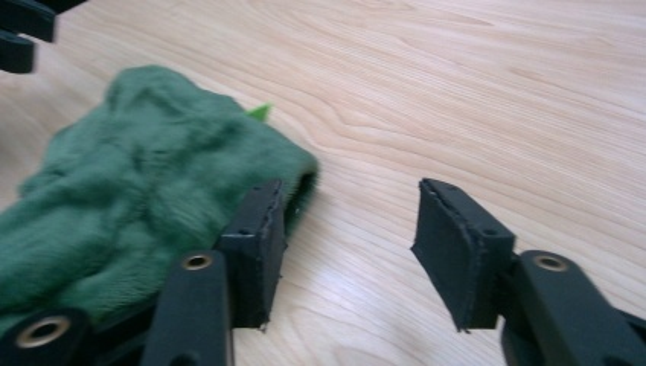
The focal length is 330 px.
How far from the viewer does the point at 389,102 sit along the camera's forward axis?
23.4 cm

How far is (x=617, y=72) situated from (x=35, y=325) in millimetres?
310

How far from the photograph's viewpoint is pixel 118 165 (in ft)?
0.53

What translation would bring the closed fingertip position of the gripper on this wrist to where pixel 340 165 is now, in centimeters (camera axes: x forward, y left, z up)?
(9.3, -0.2, 1.7)

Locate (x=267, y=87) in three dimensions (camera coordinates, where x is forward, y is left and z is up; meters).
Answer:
(0.267, 0.044, 0.076)

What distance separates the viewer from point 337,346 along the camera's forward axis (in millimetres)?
142

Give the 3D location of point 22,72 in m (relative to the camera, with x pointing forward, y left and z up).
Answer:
(0.215, 0.196, 0.072)

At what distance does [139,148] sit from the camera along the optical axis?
0.16 m

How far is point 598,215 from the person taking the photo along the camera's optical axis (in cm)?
16.1

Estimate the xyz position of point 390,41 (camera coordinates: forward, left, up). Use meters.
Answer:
(0.281, -0.058, 0.120)

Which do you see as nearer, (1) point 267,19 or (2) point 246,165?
(2) point 246,165

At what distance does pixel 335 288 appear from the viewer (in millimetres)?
159

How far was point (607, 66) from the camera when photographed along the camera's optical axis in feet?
0.74

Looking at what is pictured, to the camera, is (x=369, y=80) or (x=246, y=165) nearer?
(x=246, y=165)

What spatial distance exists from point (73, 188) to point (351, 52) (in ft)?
0.72

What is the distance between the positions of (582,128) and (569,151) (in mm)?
22

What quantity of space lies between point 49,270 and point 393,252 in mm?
152

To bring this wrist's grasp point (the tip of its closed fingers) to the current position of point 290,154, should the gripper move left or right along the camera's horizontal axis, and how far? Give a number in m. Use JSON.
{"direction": "left", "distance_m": 0.025}

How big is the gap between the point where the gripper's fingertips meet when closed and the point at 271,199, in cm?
3.2

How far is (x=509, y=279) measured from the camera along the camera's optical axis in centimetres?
6.9

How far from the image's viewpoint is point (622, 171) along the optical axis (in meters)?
0.17

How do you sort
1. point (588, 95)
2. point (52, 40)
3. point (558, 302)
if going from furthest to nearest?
point (52, 40)
point (588, 95)
point (558, 302)

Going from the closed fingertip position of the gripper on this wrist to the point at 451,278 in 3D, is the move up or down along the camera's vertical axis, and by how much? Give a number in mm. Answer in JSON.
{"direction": "down", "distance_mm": 17}

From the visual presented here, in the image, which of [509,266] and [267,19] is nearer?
[509,266]

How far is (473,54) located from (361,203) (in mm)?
161

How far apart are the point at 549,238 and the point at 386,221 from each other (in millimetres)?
77

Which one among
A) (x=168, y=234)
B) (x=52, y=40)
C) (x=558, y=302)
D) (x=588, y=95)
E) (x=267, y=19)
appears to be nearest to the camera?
(x=558, y=302)
